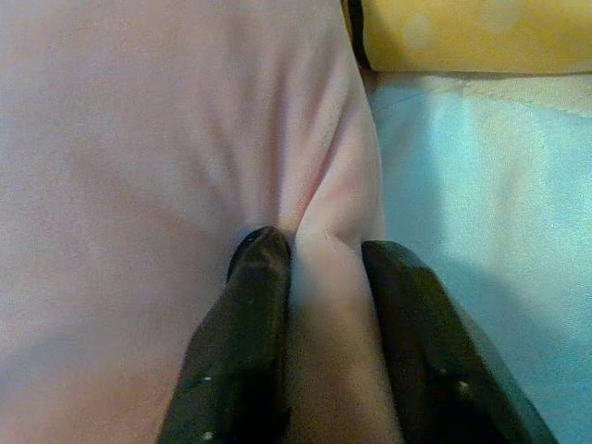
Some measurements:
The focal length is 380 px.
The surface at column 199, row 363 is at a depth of 6.1 cm.
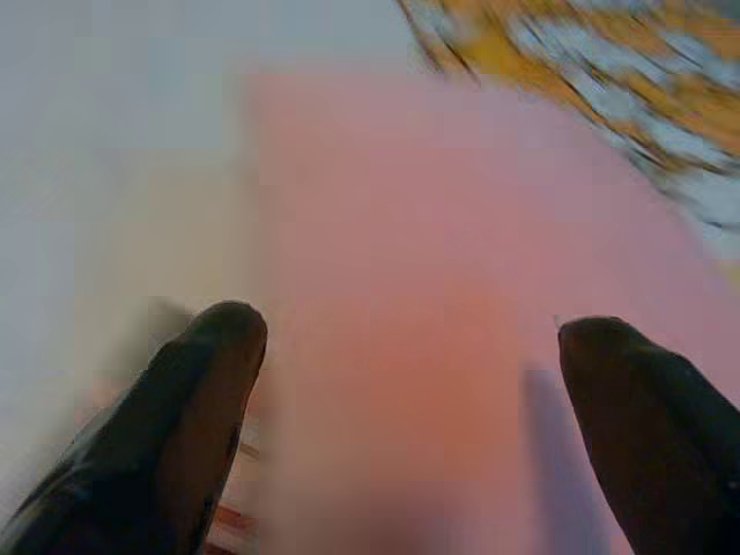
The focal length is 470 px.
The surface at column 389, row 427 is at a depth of 12.1 cm.
